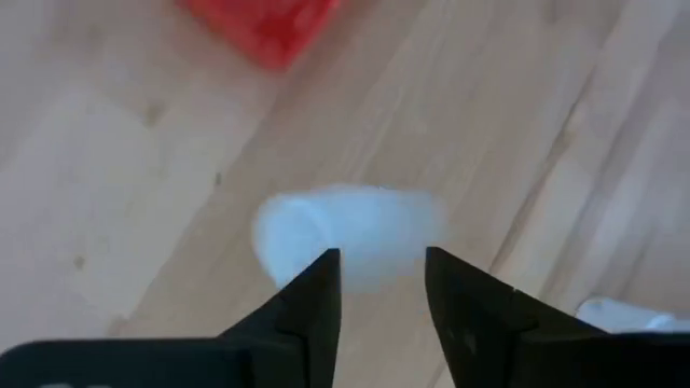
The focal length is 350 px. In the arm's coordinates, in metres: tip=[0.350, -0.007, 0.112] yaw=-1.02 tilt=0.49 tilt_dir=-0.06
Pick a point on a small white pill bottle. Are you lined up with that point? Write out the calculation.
Small white pill bottle: at (350, 234)
Going straight down, the gripper lands at: (310, 236)
Error right in the picture ≈ 0.027 m
Error up in the picture ≈ 0.001 m
Picture right, in the arm's axes = (cos(yaw), sin(yaw)) = (cos(-1.02), sin(-1.02)) = (0.523, -0.852)
Picture up, in the arm's axes = (-sin(yaw), cos(yaw)) = (0.852, 0.523)
Move = error right × picture right + error up × picture up = 0.027 × (0.523, -0.852) + 0.001 × (0.852, 0.523) = (0.015, -0.022) m
New position = tip + move = (0.350, -0.007) + (0.015, -0.022) = (0.365, -0.029) m
Distance to move = √(0.015² + (-0.022)²) = 0.027 m
Lined up (within 0.02 m)? 0.027 ≥ 0.02, so no
